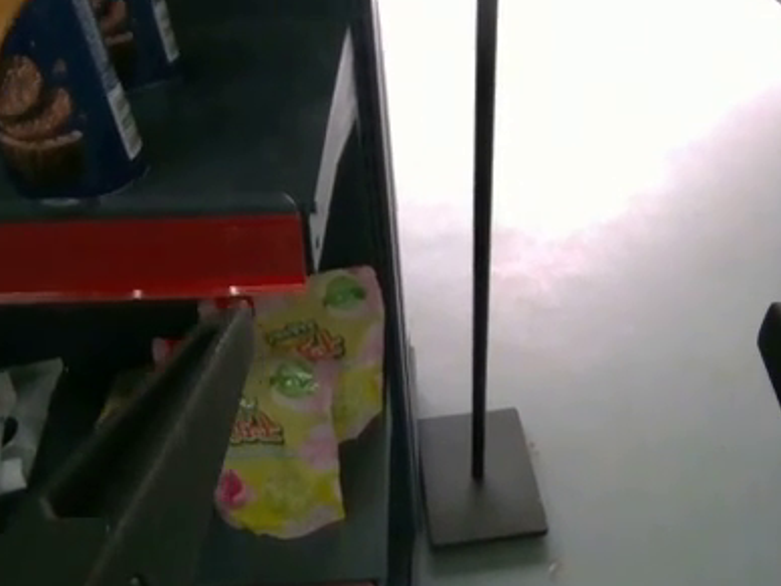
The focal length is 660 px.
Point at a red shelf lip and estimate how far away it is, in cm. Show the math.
Position in the image: (103, 258)
Opposite edges: (56, 220), (58, 300)
Apparent size = √((58 - 56)² + (300 - 220)²) = 80 px
Physical size ≈ 4.1 cm
Distance = focal length × physical size / apparent size = 660 × 4.1 / 80 = 33.8 cm
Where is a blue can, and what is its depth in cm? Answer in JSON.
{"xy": [19, 29], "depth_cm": 26.9}
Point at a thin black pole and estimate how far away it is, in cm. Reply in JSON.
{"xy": [484, 77], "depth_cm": 75.1}
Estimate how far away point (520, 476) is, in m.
1.319
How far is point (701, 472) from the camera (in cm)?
138.3
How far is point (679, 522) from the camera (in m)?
1.302
